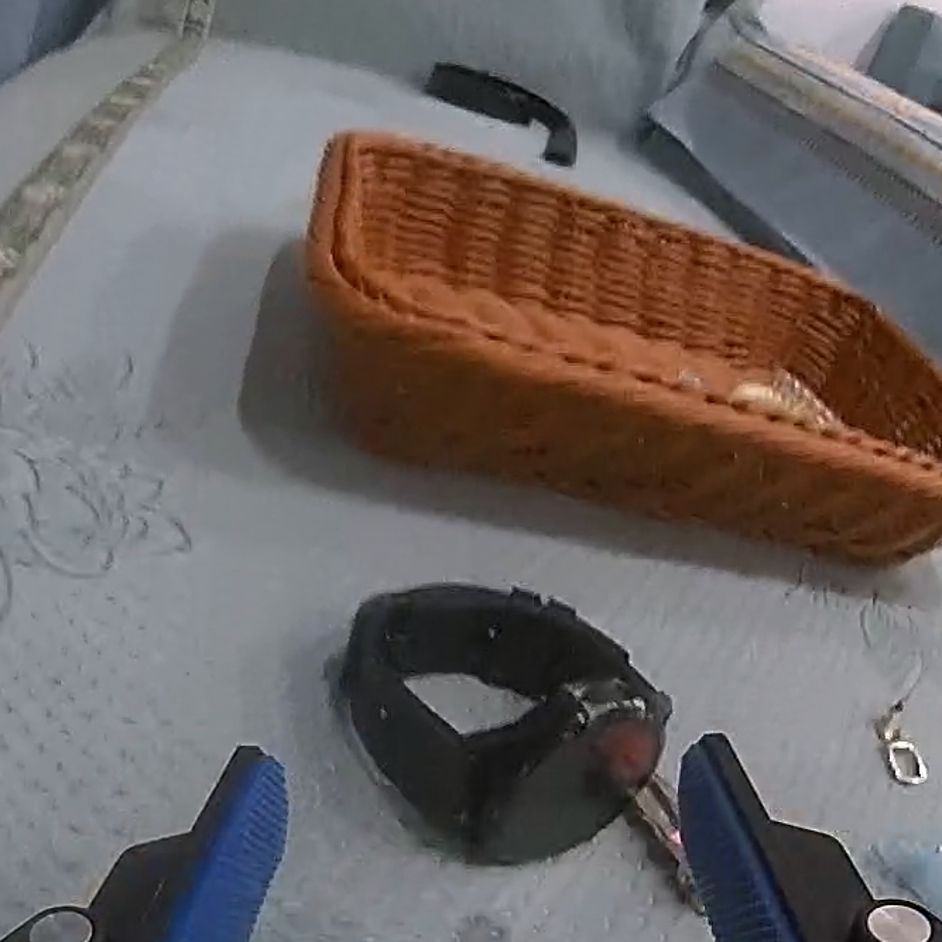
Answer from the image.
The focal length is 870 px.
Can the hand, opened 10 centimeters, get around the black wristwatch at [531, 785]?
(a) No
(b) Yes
b
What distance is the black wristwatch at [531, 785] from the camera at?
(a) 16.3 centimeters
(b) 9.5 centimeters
a
